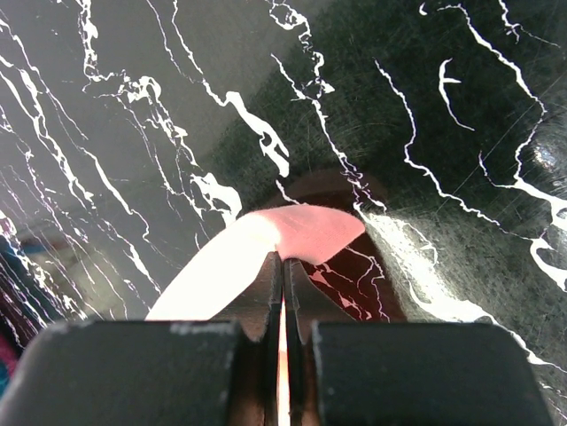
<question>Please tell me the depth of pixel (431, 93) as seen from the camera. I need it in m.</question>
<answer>0.132 metres.</answer>
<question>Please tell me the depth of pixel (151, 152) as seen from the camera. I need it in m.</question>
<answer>0.227 metres.</answer>
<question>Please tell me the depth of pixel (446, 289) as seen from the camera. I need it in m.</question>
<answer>0.160 metres.</answer>
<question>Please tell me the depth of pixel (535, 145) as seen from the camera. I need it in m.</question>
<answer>0.122 metres.</answer>
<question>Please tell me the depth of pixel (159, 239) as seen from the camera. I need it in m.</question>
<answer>0.261 metres.</answer>
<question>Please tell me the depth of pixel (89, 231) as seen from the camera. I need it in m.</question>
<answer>0.311 metres.</answer>
